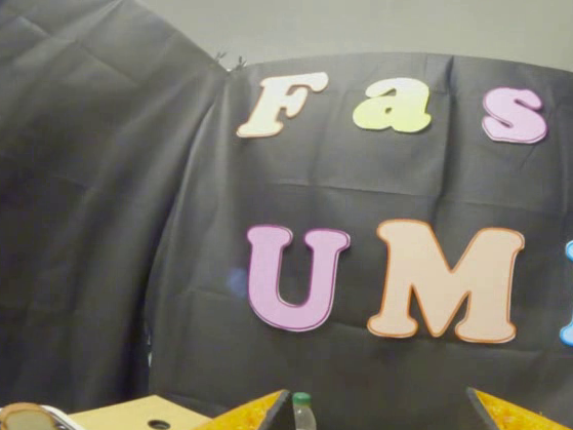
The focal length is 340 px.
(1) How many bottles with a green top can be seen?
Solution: One
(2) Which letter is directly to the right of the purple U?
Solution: The letter M
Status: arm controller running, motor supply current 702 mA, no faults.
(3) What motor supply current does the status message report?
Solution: The status message reports a motor supply current of 702 mA.
(4) Which one is more in the foreground, the green cap at (302,399) or point (343,354)?
Solution: The green cap at (302,399).
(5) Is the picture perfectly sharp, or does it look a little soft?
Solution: The picture looks a little soft, with fine details slightly blurred.
